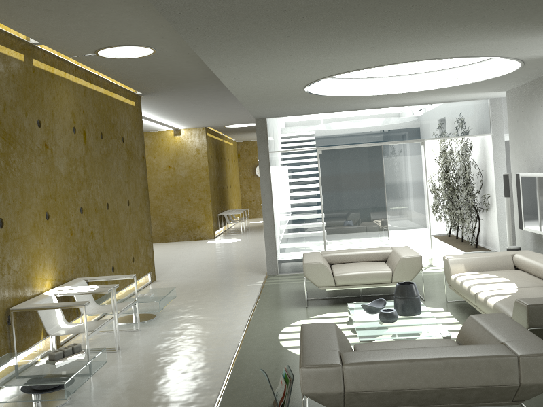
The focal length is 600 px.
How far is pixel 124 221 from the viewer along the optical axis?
916 centimetres

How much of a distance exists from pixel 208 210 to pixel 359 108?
27.9 feet

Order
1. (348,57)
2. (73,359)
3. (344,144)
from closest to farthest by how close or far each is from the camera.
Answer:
(73,359) < (348,57) < (344,144)

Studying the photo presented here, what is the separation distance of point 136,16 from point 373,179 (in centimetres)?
560

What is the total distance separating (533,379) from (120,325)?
523 centimetres

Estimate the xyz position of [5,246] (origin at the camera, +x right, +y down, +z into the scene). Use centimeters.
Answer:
(-247, 40, 552)

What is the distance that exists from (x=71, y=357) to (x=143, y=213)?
541cm

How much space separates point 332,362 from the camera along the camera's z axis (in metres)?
3.53

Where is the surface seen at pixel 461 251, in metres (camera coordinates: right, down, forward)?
(3.26, 0.83, 10.48)

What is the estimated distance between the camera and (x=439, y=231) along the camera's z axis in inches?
580

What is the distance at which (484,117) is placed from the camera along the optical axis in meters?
10.1

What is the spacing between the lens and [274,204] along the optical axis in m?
10.4

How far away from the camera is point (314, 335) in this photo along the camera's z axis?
4119mm

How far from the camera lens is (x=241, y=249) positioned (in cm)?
1450

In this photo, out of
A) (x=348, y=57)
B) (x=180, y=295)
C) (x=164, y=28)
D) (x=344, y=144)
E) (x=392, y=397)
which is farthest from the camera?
(x=344, y=144)

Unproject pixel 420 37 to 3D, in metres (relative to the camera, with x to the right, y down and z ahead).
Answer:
(1.19, -1.33, 4.83)

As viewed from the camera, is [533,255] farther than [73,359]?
Yes

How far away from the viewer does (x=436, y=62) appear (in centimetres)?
771

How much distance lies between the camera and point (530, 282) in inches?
241

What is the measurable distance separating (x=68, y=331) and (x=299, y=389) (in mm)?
2375

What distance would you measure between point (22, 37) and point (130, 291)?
3.55m

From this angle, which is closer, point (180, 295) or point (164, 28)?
point (164, 28)

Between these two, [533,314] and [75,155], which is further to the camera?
[75,155]
